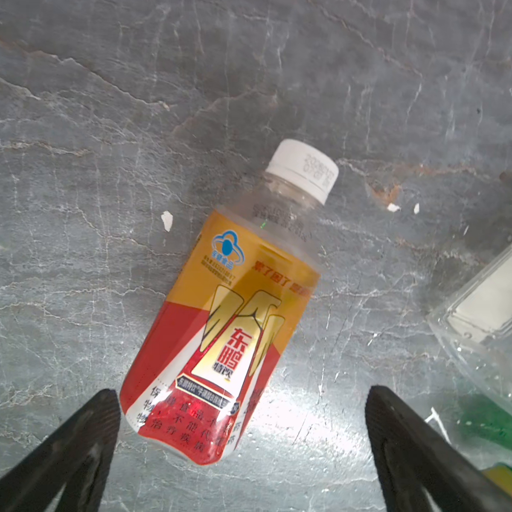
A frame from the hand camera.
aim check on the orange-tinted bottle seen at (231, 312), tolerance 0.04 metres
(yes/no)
Yes

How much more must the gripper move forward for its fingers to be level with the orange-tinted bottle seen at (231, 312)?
Approximately 2.8 centimetres.

